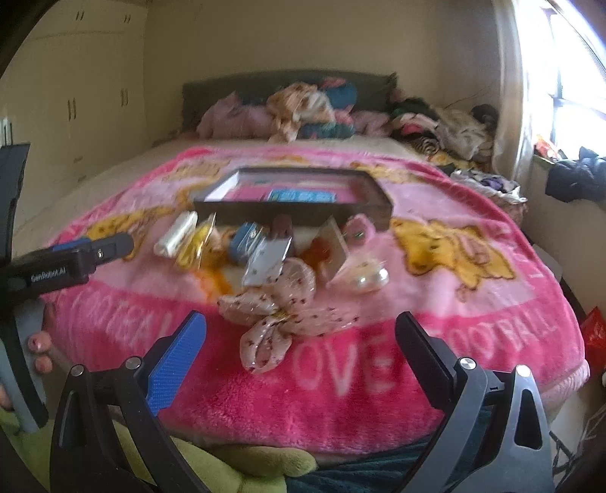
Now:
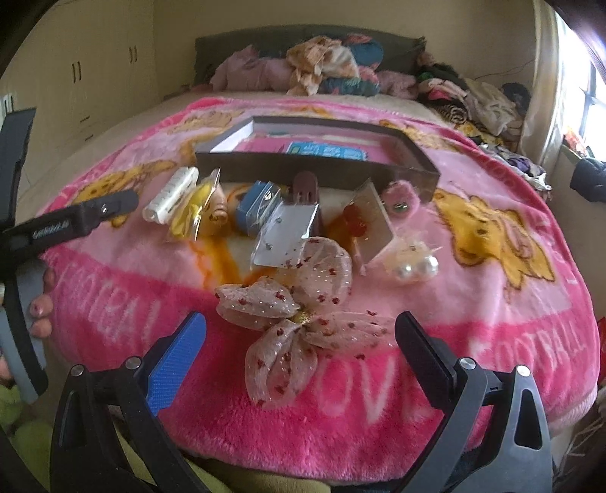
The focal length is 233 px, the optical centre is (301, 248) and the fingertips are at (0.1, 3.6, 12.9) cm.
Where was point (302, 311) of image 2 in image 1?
[281, 312]
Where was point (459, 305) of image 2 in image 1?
[407, 303]
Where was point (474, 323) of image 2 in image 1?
[420, 315]
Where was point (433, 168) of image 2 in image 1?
[388, 201]
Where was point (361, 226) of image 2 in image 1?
[324, 252]
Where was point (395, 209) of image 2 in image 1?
[354, 238]
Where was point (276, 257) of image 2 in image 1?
[260, 278]
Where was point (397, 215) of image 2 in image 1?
[356, 242]
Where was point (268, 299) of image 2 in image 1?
[255, 300]
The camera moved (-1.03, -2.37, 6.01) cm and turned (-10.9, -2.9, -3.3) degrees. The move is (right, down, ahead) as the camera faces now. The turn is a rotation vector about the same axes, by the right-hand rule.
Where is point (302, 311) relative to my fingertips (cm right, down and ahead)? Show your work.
Match in image 1: (281, 312)
Lens distortion: small
With the camera's turn undone = (281, 312) rotated by (10.9, 2.9, 3.3) degrees = (291, 265)
Disparity in y = 265 - 311 = -46 px
Pixels from centre = 265 - 248 = 17 px
Depth = (focal length · move down - pixels from centre · move ahead) / disparity = (233 · (-2.37) - 17 · 6.01) / (-46) = (-552.21 - 102.17) / (-46) = -654.38 / (-46) = 14.2 cm
Right of the camera = (x - centre x) · depth / focal length = (302 - 301) · 14.2 / 233 = 0.1 cm
Down from the camera = (y - centre y) · depth / focal length = (311 - 248) · 14.2 / 233 = 3.8 cm
Offset = (right, down, depth) - fingertips = (0.1, 3.8, 14.2) - (0.1, 3.6, 12.9) = (0.0, 0.2, 1.3) cm
Would the fingertips close on that exact spot? maybe
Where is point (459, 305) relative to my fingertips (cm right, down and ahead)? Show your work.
Match in image 1: (407, 303)
Lens distortion: too large to triangulate
Estimated depth ≈ 14.9 cm
Right of the camera ≈ 12.5 cm
Down from the camera ≈ 4.5 cm
Offset = (right, down, depth) - fingertips = (12.5, 4.5, 14.9) - (0.1, 3.6, 12.9) = (12.4, 0.9, 2.0) cm
Would the fingertips close on that exact spot? no
